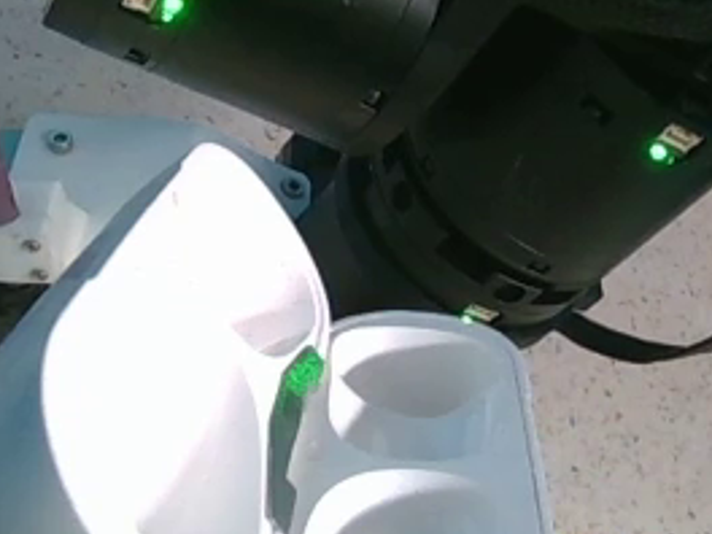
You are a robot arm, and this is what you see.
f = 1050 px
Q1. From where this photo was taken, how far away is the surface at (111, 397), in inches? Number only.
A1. 2.5

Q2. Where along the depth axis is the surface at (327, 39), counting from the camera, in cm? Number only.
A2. 16.1

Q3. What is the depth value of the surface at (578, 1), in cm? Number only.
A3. 15.1

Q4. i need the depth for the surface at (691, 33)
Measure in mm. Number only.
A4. 147

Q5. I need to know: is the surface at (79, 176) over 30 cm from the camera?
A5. Nope

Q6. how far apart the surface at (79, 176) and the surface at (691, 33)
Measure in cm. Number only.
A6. 13.9

